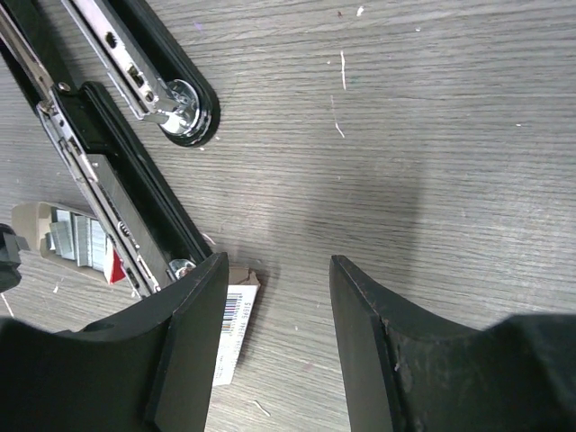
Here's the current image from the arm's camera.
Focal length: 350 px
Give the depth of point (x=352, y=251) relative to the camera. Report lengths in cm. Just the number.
17.3

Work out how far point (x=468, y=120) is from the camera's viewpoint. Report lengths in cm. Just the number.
14.4

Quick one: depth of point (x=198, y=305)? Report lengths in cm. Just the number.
10.0

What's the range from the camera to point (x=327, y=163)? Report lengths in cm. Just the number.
17.0

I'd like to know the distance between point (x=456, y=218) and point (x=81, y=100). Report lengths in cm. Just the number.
21.1

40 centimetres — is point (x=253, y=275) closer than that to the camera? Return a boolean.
True

